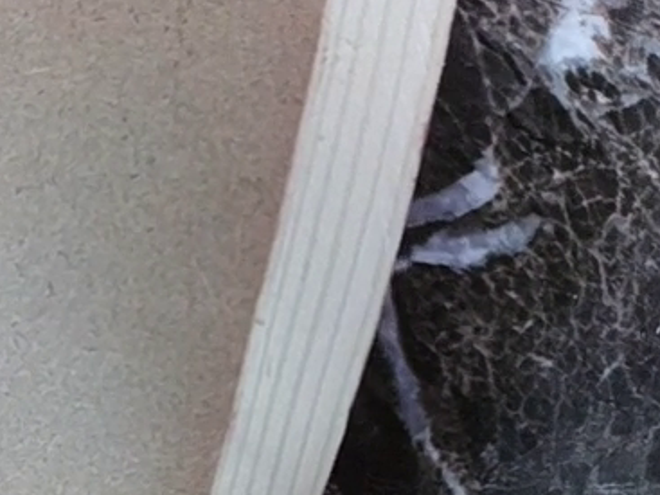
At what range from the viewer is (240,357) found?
0.09 m

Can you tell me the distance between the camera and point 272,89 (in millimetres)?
83

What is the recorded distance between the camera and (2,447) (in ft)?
0.29

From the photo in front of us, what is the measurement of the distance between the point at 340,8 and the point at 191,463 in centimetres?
7.0

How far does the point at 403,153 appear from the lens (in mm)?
81

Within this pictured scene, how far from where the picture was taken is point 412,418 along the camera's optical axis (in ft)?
0.31

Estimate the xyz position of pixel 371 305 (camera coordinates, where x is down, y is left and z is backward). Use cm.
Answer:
(0.8, -0.6, -8.3)

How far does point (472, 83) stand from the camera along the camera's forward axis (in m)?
0.09

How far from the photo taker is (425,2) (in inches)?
3.10

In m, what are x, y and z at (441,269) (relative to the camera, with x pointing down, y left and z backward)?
(0.003, -0.016, -0.090)

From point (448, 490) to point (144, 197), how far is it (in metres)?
0.07

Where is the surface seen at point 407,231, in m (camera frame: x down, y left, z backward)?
(-0.002, -0.011, -0.089)

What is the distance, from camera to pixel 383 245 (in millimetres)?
82

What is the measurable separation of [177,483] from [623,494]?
0.251 ft

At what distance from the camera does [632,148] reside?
8.6 centimetres

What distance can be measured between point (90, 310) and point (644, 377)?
0.290ft

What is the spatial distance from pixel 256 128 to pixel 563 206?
1.82 inches

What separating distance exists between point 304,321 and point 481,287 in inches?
1.07
